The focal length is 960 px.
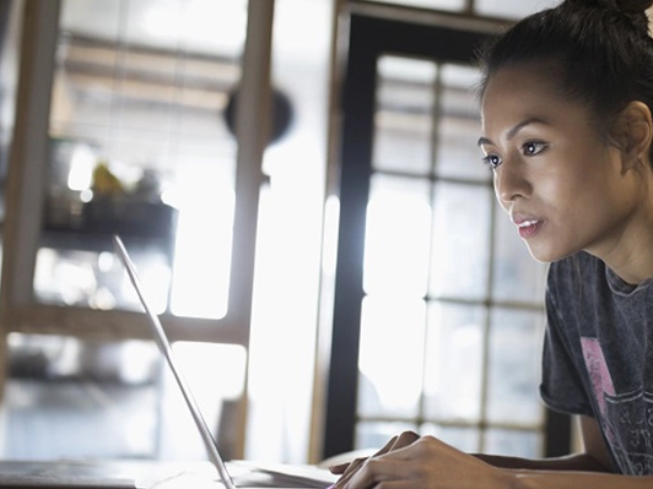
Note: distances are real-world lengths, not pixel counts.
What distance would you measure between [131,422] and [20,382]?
1.14 feet

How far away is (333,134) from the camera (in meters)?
3.43

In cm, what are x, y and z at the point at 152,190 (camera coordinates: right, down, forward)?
(-54, -17, 298)

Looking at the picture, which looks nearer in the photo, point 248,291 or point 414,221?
point 248,291

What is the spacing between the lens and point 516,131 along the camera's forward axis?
1.11 metres

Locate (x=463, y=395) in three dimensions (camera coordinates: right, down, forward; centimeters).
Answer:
(51, 56, 352)

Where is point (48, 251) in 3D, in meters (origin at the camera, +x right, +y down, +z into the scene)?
(-0.83, 0.02, 2.87)

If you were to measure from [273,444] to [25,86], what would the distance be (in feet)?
6.13

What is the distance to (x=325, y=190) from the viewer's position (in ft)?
10.7

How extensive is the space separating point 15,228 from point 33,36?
23.2 inches

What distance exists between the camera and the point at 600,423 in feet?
4.32

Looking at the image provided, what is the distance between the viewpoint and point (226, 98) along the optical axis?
3026 mm

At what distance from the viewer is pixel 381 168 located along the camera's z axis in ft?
11.4

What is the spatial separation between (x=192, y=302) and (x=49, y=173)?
0.58m

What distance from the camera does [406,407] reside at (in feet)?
11.3

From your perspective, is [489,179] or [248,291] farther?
[489,179]

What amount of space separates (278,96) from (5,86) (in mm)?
1130

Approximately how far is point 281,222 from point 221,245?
113 cm

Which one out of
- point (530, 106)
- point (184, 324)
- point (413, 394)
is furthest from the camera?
point (413, 394)

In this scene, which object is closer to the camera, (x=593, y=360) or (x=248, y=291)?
(x=593, y=360)

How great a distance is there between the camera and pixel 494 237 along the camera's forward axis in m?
3.59

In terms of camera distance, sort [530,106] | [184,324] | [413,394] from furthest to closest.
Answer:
[413,394]
[184,324]
[530,106]

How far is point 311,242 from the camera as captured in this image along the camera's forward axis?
3.71 m
